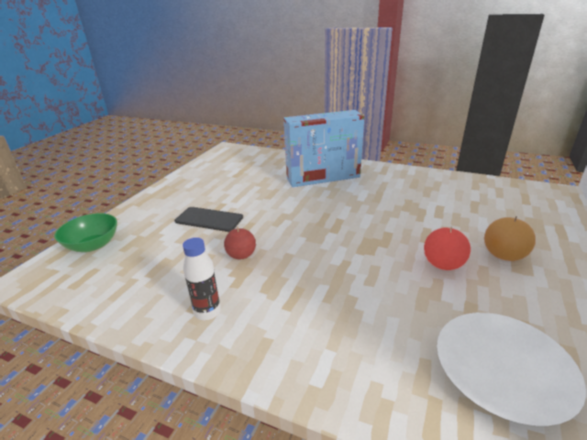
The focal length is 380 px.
1. Give me the range from the camera to pixel column 320, row 181. Report lengths in metres.
Estimated at 0.971 m.
2. What distance is there between pixel column 72, row 374 and the phone near column 209, row 219, in metres?
Roughly 1.035 m in a straight line.
3. Depth to the bowl near column 87, row 232, please. Report lengths in metres.
It's 0.789 m away.
